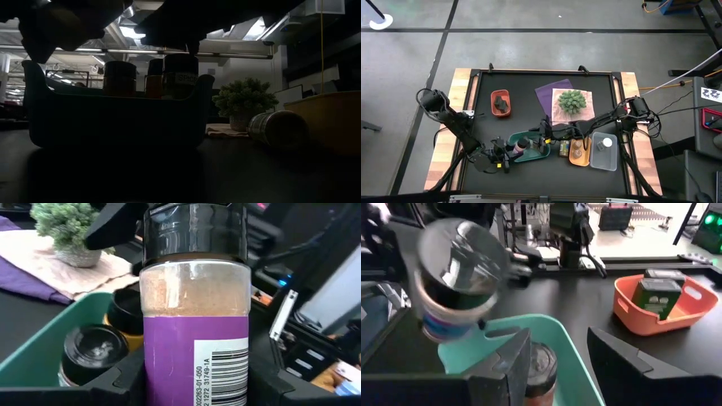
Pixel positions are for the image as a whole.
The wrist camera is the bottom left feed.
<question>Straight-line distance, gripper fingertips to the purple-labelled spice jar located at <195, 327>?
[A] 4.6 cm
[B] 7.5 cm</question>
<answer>A</answer>
